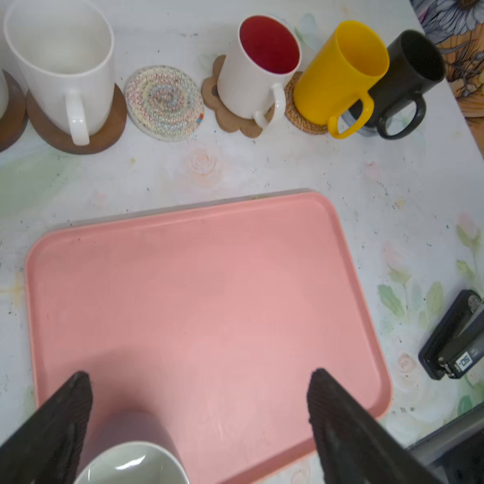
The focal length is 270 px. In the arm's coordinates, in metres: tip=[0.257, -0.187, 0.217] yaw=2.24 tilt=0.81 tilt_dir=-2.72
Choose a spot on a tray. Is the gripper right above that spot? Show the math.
Tray: pixel (199, 306)
Going straight down, the gripper lands at: (148, 348)
Error right in the image ~ 0.054 m
Error up in the image ~ 0.040 m
Image right, in the arm's axes = (cos(yaw), sin(yaw)) = (cos(2.24), sin(2.24)) = (-0.620, 0.784)
Image up, in the arm's axes = (-sin(yaw), cos(yaw)) = (-0.784, -0.620)
Move = error right * image right + error up * image up = 0.054 * (-0.620, 0.784) + 0.040 * (-0.784, -0.620) = (-0.065, 0.018) m
Target = tip + move = (0.257, -0.187) + (-0.065, 0.018) = (0.192, -0.169) m
Distance to move = sqrt((-0.065)**2 + 0.018**2) = 0.067 m
Lined up (within 0.02 m)? 0.067 >= 0.02, so no
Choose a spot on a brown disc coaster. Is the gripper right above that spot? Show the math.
Brown disc coaster: pixel (5, 132)
Going straight down, the gripper lands at: (148, 348)
Error right in the image ~ -0.162 m
Error up in the image ~ 0.206 m
Image right, in the arm's axes = (cos(yaw), sin(yaw)) = (cos(2.24), sin(2.24)) = (-0.620, 0.784)
Image up, in the arm's axes = (-sin(yaw), cos(yaw)) = (-0.784, -0.620)
Move = error right * image right + error up * image up = -0.162 * (-0.620, 0.784) + 0.206 * (-0.784, -0.620) = (-0.061, -0.255) m
Target = tip + move = (0.257, -0.187) + (-0.061, -0.255) = (0.196, -0.442) m
Distance to move = sqrt((-0.061)**2 + (-0.255)**2) = 0.262 m
Lined up (within 0.02 m)? 0.262 >= 0.02, so no
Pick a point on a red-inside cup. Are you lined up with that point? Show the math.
Red-inside cup: pixel (269, 42)
Going straight down, the gripper lands at: (148, 348)
Error right in the image ~ 0.130 m
Error up in the image ~ 0.347 m
Image right, in the arm's axes = (cos(yaw), sin(yaw)) = (cos(2.24), sin(2.24)) = (-0.620, 0.784)
Image up, in the arm's axes = (-sin(yaw), cos(yaw)) = (-0.784, -0.620)
Move = error right * image right + error up * image up = 0.130 * (-0.620, 0.784) + 0.347 * (-0.784, -0.620) = (-0.353, -0.113) m
Target = tip + move = (0.257, -0.187) + (-0.353, -0.113) = (-0.096, -0.300) m
Distance to move = sqrt((-0.353)**2 + (-0.113)**2) = 0.371 m
Lined up (within 0.02 m)? 0.371 >= 0.02, so no
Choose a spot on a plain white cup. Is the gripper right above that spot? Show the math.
Plain white cup: pixel (59, 34)
Going straight down, the gripper lands at: (148, 348)
Error right in the image ~ -0.104 m
Error up in the image ~ 0.265 m
Image right, in the arm's axes = (cos(yaw), sin(yaw)) = (cos(2.24), sin(2.24)) = (-0.620, 0.784)
Image up, in the arm's axes = (-sin(yaw), cos(yaw)) = (-0.784, -0.620)
Move = error right * image right + error up * image up = -0.104 * (-0.620, 0.784) + 0.265 * (-0.784, -0.620) = (-0.143, -0.246) m
Target = tip + move = (0.257, -0.187) + (-0.143, -0.246) = (0.114, -0.433) m
Distance to move = sqrt((-0.143)**2 + (-0.246)**2) = 0.285 m
Lined up (within 0.02 m)? 0.285 >= 0.02, so no
